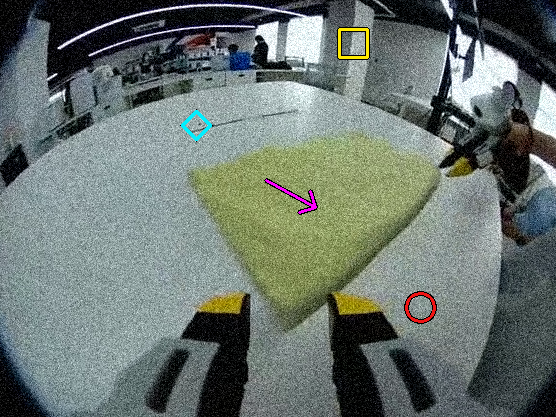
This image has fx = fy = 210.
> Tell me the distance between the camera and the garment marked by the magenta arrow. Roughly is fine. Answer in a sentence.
The image puts the garment marked by the magenta arrow at a depth of 215 millimetres.
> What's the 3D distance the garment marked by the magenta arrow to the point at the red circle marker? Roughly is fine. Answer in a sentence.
distance from the garment marked by the magenta arrow to the point at the red circle marker is roughly 148 millimetres
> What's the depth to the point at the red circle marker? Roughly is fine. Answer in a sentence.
The estimated depth of the point at the red circle marker from the camera is 129 millimetres.
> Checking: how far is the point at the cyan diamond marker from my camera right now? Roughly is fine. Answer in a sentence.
The camera's distance to the point at the cyan diamond marker comes out to 419 millimetres.
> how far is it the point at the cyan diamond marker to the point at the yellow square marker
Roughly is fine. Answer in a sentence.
Between the point at the cyan diamond marker and the point at the yellow square marker, the distance is 4319 millimetres.
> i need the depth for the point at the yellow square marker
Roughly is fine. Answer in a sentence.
The depth of the point at the yellow square marker is 2887 millimetres.
